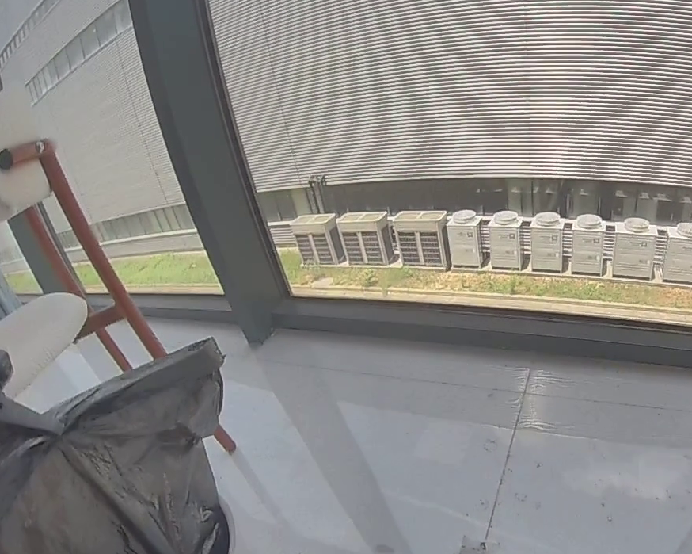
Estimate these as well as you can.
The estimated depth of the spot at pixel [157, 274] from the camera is 170.6 cm.
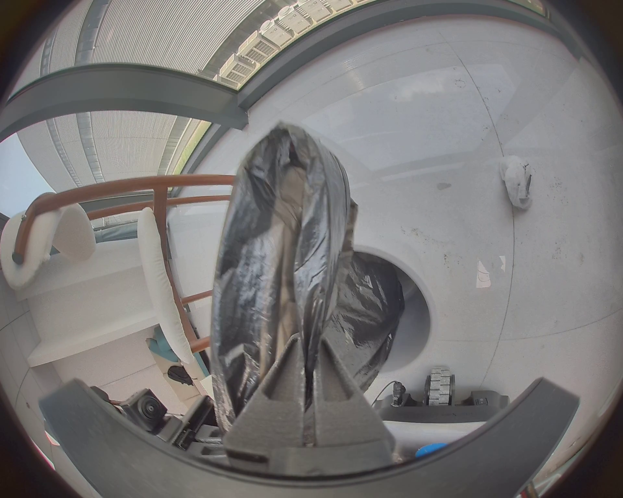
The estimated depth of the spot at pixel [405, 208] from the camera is 36.0 cm.
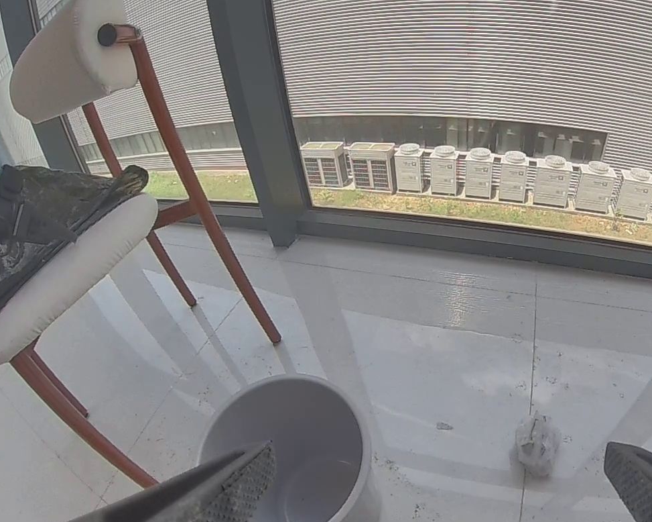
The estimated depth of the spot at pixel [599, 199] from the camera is 73.4 cm.
